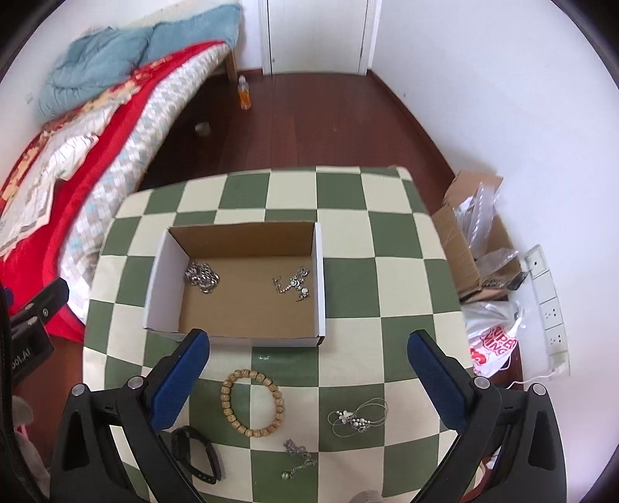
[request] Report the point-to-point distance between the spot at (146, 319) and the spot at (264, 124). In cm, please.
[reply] Roughly 126.3 centimetres in a straight line.
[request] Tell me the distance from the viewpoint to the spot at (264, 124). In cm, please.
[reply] Roughly 114.4 centimetres.
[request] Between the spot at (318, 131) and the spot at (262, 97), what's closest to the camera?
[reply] The spot at (318, 131), by the look of it.
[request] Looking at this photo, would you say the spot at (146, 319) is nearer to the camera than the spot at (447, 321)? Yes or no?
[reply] Yes.
